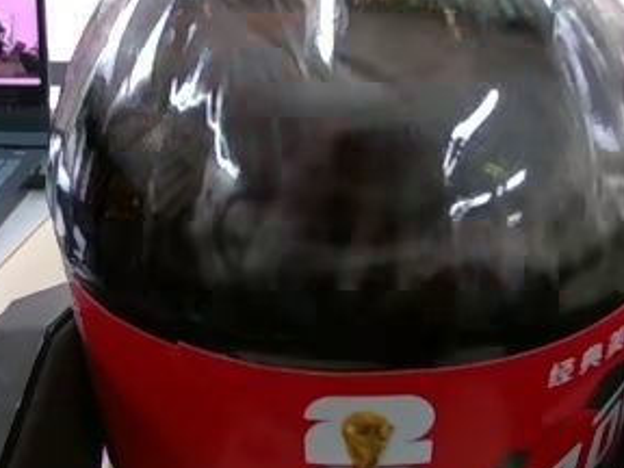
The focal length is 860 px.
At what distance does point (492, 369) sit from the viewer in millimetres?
63

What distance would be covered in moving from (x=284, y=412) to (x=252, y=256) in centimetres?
1.2

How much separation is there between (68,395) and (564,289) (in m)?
0.04

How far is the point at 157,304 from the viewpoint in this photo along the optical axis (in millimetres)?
65

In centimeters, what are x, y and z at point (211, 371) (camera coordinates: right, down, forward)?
(-0.8, 1.0, 6.5)

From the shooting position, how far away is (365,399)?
6.3 centimetres

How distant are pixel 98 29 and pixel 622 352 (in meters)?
0.05

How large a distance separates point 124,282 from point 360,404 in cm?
2.1

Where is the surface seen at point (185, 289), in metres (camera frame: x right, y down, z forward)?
(-0.009, 0.004, 0.064)

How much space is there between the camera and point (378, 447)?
6.5 centimetres

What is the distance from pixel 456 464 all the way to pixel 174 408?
23mm

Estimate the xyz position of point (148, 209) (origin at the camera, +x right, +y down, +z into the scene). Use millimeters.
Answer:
(-12, -2, 65)

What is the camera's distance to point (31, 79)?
0.71 m

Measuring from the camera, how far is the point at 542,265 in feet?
0.21

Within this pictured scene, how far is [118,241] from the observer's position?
0.218 feet

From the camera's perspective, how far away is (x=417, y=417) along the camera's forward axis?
0.06 meters

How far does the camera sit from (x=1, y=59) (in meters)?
0.71

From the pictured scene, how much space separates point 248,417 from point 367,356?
11mm
